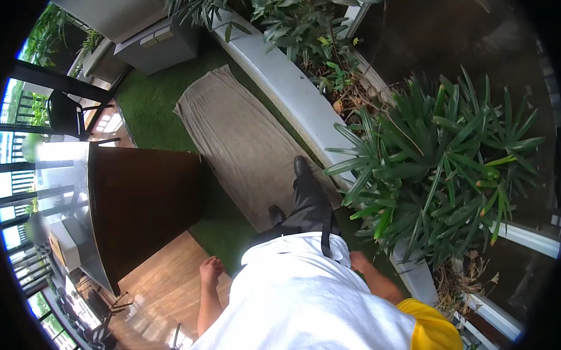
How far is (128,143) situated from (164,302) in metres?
1.65

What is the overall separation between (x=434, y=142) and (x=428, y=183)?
5.58 inches

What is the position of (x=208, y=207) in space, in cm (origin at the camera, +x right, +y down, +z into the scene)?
(-51.3, 23.2, 125.7)

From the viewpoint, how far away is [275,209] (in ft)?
4.20

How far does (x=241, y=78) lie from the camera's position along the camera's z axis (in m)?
1.22

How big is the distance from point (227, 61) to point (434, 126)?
1.46 metres

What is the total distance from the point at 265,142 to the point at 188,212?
723 millimetres

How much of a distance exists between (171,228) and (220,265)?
0.62m

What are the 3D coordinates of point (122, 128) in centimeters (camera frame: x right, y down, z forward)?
(-156.6, -44.7, 131.9)

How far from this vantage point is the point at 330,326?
0.562 feet

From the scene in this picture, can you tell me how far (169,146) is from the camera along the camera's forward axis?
1265 mm

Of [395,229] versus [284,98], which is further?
[284,98]

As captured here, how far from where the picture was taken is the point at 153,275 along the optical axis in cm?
131.5

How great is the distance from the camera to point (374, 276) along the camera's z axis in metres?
0.46

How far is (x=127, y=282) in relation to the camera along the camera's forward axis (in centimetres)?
132.7

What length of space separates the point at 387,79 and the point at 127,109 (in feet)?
6.72

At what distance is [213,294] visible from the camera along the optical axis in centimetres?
46.1

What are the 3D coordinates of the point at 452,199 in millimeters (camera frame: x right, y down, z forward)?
(357, 55, 265)

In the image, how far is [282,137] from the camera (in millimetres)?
1256
